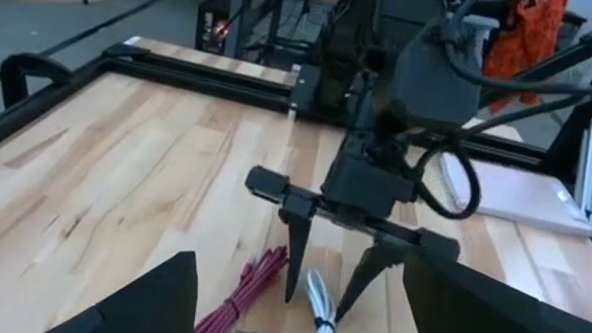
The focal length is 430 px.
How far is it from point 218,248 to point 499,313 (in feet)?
1.19

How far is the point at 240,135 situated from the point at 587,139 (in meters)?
0.50

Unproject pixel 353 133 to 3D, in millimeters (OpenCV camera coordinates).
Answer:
(48, -27, 369)

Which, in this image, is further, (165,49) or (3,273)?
(165,49)

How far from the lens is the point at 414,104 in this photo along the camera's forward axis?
0.973 feet

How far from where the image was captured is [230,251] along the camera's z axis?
1.356 ft

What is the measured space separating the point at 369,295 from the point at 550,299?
8.04 inches

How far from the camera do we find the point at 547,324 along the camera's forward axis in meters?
0.07

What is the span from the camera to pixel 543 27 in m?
2.30

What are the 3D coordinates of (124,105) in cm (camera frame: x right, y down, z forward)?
(-25.1, -8.9, 61.4)

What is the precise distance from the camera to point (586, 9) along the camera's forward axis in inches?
141.94

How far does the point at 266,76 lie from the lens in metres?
0.82

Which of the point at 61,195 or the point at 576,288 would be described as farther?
the point at 576,288

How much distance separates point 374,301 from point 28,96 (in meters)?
0.50

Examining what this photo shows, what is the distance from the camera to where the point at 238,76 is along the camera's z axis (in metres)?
0.75

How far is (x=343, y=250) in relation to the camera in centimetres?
45.3

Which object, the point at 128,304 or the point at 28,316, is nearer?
the point at 128,304

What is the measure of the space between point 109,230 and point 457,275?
14.96 inches

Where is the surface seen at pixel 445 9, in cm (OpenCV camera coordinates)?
(12.5, -13.2, 38.2)

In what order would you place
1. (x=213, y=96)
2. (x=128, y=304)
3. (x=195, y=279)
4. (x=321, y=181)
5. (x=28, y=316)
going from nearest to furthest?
1. (x=128, y=304)
2. (x=195, y=279)
3. (x=28, y=316)
4. (x=321, y=181)
5. (x=213, y=96)

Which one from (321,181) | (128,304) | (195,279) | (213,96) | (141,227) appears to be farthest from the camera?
(213,96)

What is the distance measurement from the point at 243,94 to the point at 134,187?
11.53 inches

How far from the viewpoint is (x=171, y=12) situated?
3885 millimetres
